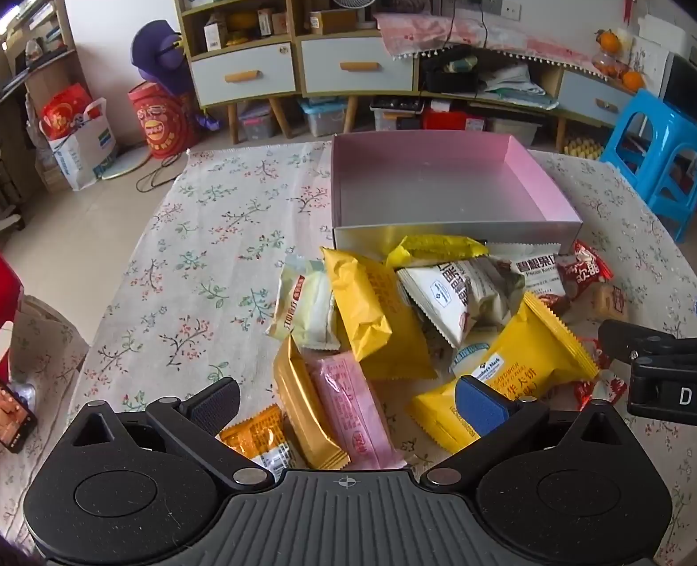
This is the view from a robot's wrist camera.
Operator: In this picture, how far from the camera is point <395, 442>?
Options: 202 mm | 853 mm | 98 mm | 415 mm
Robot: 202 mm
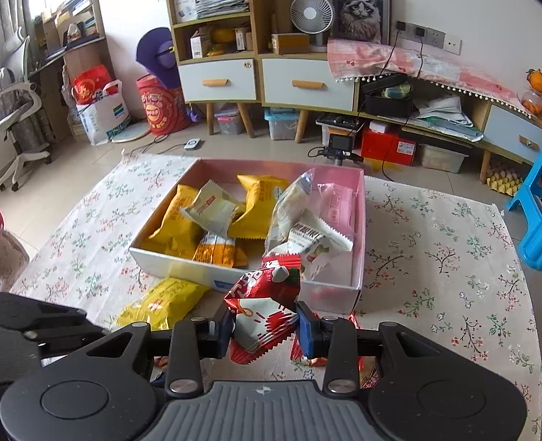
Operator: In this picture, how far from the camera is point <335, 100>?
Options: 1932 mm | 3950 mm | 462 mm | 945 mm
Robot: 945 mm
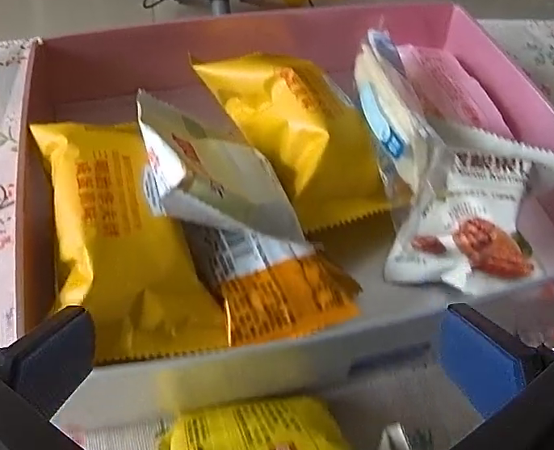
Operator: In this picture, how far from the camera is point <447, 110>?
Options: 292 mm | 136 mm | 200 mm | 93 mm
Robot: 292 mm
